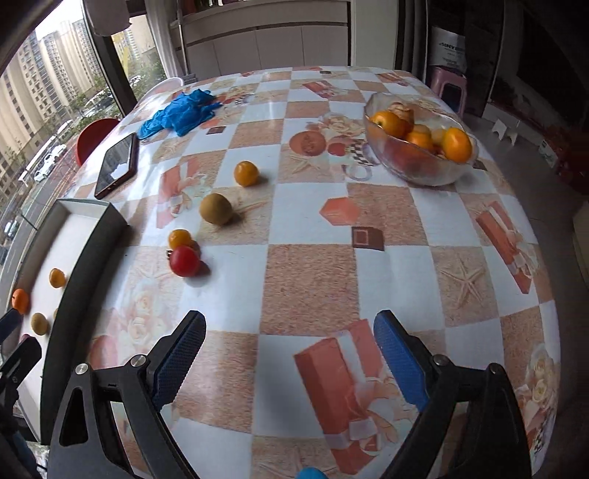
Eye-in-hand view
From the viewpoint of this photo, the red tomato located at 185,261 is 148 mm away.
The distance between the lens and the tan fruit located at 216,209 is 168 mm.
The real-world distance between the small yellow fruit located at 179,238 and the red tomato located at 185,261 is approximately 23 mm.
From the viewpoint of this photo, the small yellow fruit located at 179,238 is 159 mm away.
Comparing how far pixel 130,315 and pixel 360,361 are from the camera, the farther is pixel 130,315.
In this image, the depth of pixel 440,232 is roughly 161 mm.
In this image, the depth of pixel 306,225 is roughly 174 mm.
